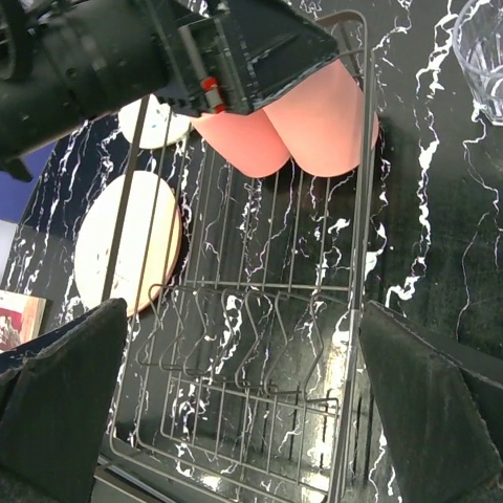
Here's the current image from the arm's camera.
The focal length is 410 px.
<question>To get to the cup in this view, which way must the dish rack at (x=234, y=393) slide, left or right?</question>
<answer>right</answer>
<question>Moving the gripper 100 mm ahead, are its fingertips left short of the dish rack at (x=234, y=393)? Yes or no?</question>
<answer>no</answer>
